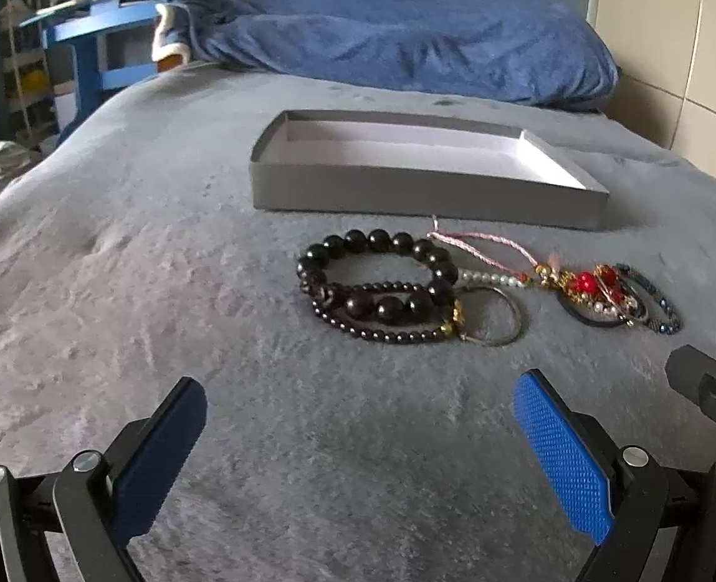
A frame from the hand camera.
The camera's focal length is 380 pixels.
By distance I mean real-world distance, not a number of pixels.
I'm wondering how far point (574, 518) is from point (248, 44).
1112 mm
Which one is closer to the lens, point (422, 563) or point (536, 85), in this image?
point (422, 563)
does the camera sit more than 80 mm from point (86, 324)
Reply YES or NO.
YES
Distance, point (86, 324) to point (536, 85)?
1107 mm
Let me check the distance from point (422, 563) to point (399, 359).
89 mm
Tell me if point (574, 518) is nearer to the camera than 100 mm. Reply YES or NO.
YES
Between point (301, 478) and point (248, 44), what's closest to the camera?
point (301, 478)
